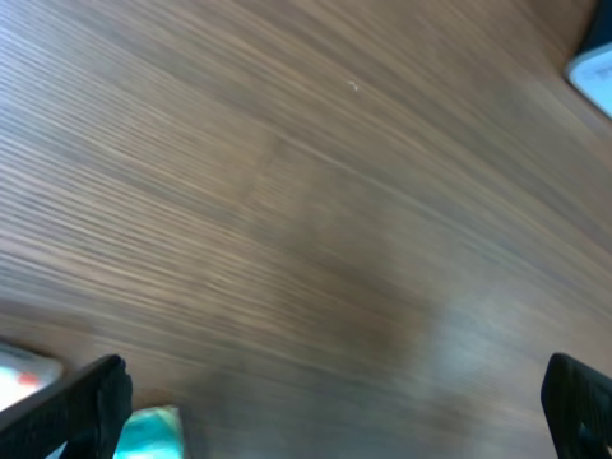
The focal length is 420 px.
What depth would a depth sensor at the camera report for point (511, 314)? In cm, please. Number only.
27.8
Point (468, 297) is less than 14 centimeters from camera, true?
Nope
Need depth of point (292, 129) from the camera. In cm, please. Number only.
20.8
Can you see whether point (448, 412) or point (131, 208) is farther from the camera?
point (448, 412)
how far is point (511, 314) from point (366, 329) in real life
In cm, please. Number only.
11.5
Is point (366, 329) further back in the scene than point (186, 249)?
Yep
